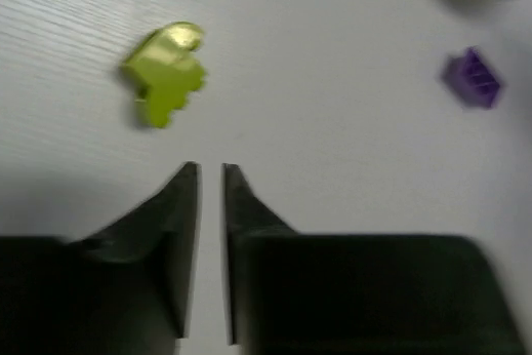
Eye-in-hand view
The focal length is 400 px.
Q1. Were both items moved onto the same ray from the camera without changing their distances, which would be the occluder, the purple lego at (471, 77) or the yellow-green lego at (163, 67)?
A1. the yellow-green lego

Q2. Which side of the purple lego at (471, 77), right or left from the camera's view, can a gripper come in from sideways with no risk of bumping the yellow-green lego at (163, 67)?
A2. right

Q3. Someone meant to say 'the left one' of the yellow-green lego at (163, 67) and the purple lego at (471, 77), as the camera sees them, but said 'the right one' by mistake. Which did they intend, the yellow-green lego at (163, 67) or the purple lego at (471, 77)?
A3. the yellow-green lego

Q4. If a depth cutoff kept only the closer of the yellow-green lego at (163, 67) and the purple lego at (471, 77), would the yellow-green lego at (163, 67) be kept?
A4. yes

